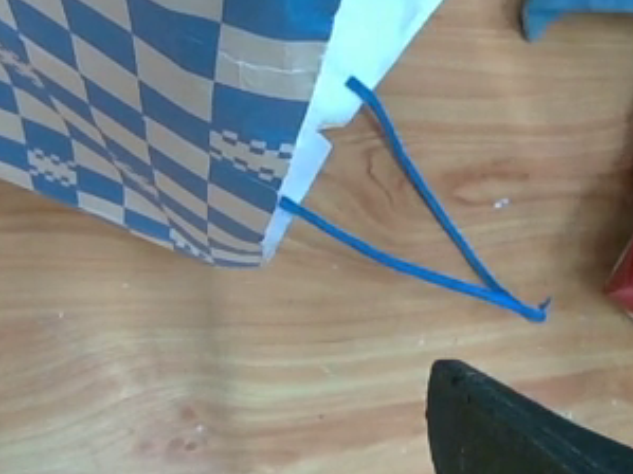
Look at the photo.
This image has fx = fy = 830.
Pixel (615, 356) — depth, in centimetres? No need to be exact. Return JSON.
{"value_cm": 41}

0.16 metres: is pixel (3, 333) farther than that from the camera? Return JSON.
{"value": true}

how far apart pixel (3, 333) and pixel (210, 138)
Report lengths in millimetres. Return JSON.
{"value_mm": 172}

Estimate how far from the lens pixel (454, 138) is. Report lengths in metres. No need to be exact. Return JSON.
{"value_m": 0.38}

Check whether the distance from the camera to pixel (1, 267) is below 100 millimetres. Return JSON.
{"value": false}

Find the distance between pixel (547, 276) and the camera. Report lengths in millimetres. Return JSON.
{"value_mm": 394}

